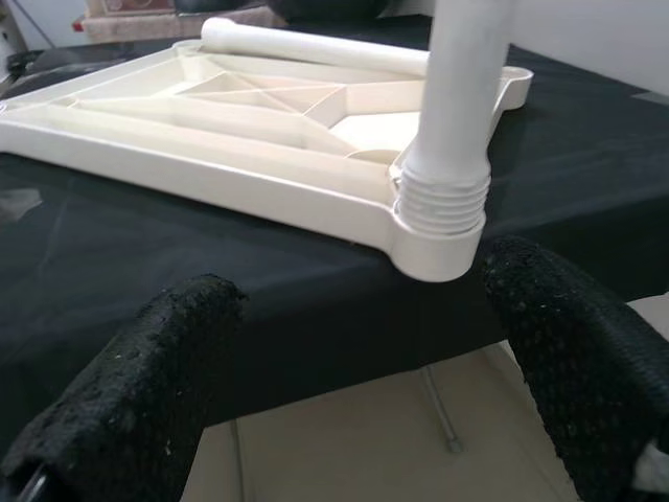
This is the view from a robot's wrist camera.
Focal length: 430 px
Relative to the camera, the spot at x=434, y=52 sits at a depth of 0.198 m.
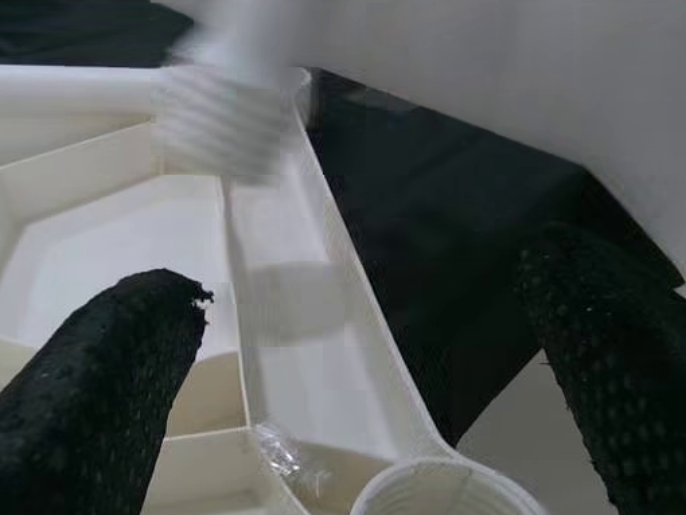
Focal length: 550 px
Relative to the camera, the spot at x=20, y=266 sits at a depth of 0.261 m.
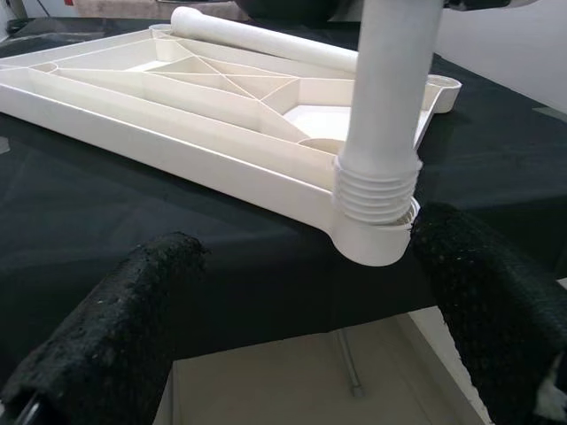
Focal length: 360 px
Relative to the camera, the spot at x=266, y=95 sits at a depth of 0.442 m.
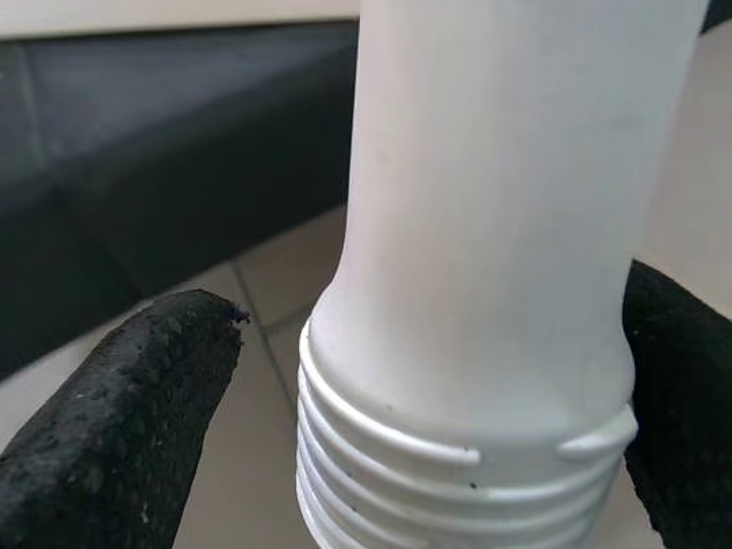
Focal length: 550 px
Relative to the camera, the spot at x=141, y=433 sits at a depth of 0.065 m.
